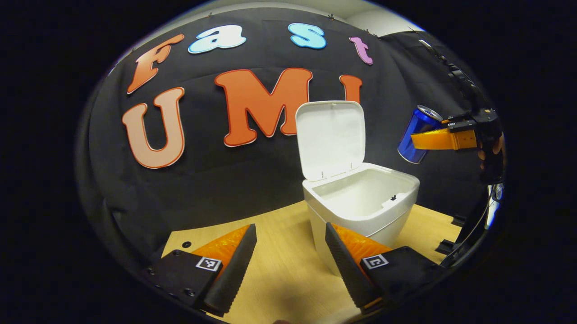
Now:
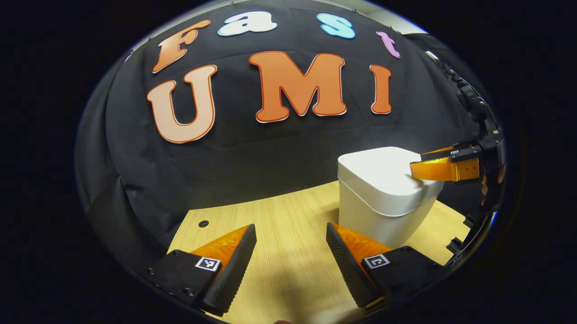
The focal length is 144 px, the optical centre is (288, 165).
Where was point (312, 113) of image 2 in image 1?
[280, 133]
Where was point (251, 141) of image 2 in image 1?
[221, 165]
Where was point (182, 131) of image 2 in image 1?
[155, 157]
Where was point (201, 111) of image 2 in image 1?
[171, 136]
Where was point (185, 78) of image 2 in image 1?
[155, 101]
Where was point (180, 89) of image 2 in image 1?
[151, 113]
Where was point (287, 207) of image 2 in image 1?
[264, 227]
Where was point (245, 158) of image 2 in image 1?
[217, 182]
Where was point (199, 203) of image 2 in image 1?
[179, 225]
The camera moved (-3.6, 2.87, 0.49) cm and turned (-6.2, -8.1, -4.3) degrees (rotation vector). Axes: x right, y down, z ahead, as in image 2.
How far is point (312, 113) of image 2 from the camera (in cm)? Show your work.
Match in image 1: (280, 133)
Lens distortion: too large to triangulate
Depth by eye ≈ 50.9 cm
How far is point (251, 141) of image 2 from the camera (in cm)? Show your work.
Match in image 1: (221, 165)
Lens distortion: small
Without the rotation = (221, 165) rotated by (6.2, 8.1, 4.3) degrees = (245, 146)
Disparity in x = 245 - 251 = -6 px, too small to triangulate
Depth by eye ≈ 50.5 cm
